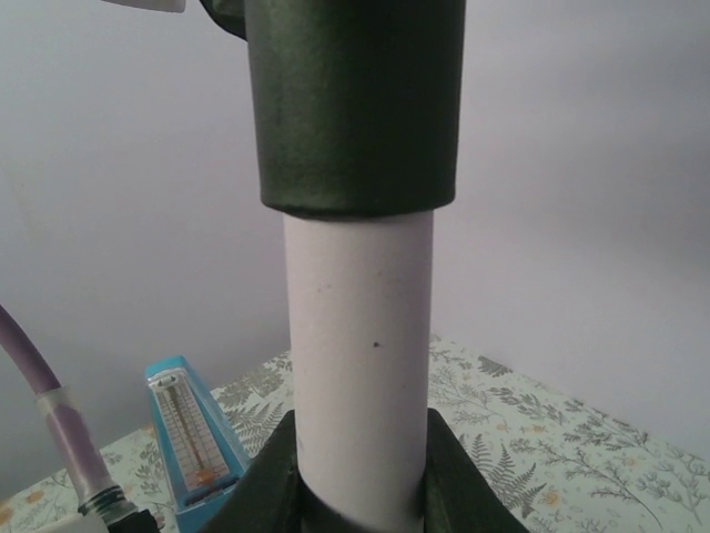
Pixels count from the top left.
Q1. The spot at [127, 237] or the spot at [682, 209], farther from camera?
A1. The spot at [127, 237].

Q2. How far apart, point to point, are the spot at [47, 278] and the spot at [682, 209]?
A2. Around 73.8 cm.

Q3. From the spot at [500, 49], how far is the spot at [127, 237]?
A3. Around 55.1 cm.

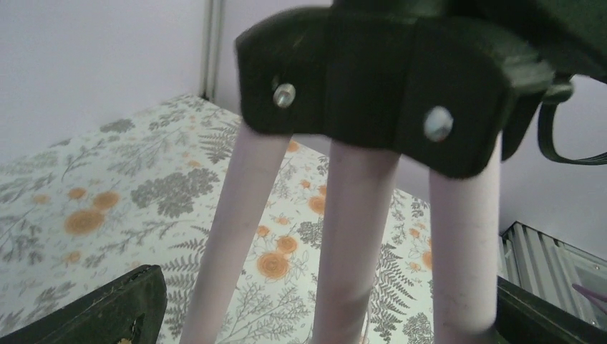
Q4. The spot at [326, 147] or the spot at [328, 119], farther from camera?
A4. The spot at [326, 147].

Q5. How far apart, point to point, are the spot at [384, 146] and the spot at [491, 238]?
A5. Around 2.9 cm.

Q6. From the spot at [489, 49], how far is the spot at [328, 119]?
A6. Around 3.4 cm.

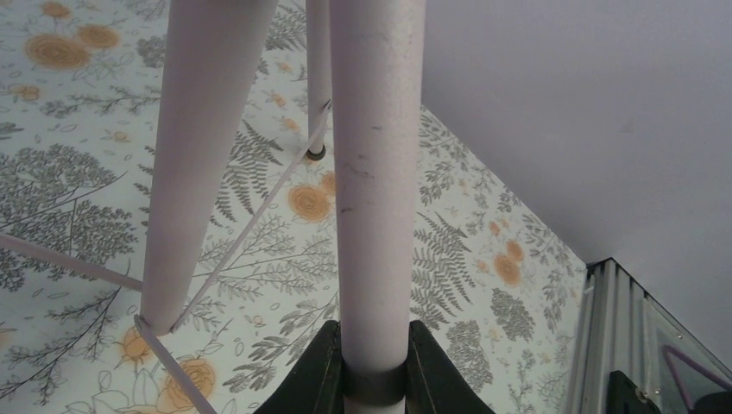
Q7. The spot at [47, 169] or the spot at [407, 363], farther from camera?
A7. The spot at [47, 169].

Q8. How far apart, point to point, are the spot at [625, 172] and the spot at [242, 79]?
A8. Around 57.7 cm.

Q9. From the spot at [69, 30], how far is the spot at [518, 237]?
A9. Around 52.6 cm.

